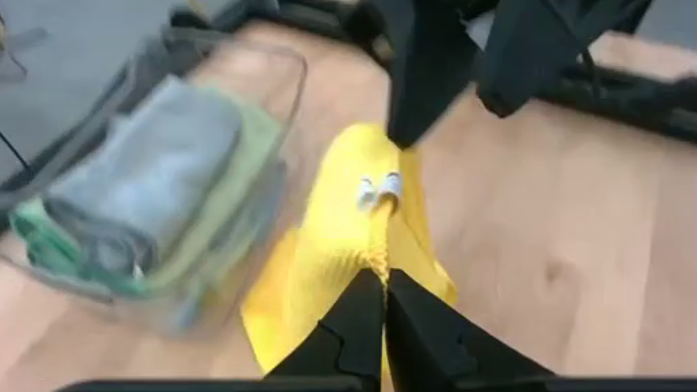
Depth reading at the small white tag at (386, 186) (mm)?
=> 135 millimeters
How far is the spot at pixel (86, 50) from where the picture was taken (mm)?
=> 2071 millimeters
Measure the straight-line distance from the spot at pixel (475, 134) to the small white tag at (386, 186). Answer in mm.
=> 373 millimeters
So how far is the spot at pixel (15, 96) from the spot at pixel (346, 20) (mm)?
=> 2205 millimeters
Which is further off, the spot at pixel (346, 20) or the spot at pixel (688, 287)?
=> the spot at pixel (688, 287)
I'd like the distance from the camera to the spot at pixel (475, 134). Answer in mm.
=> 480 millimeters
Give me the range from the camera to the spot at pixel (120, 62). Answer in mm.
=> 2010 millimeters
